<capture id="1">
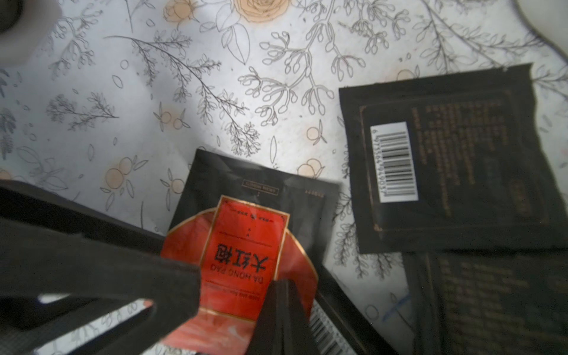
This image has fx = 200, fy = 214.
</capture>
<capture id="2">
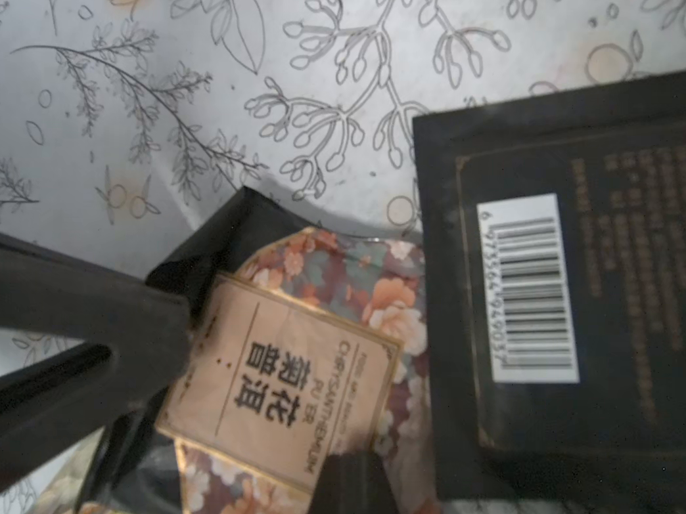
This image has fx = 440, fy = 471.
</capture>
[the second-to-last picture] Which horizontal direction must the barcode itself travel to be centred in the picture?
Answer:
left
